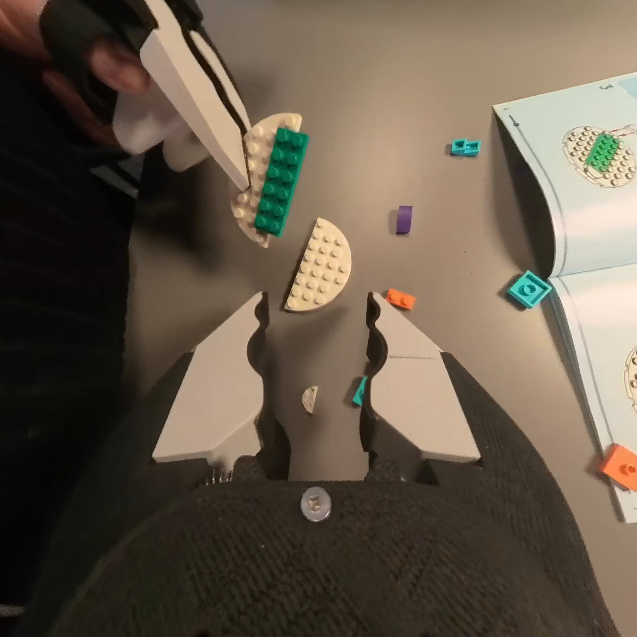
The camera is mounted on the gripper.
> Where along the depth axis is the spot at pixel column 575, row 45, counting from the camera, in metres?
I'd say 0.173 m.
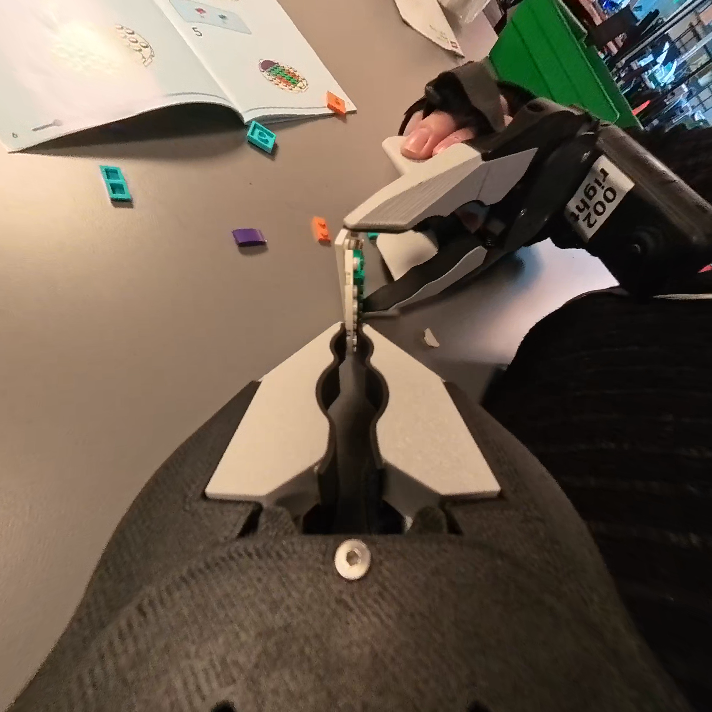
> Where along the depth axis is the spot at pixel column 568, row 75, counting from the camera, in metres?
I'd say 0.459 m.
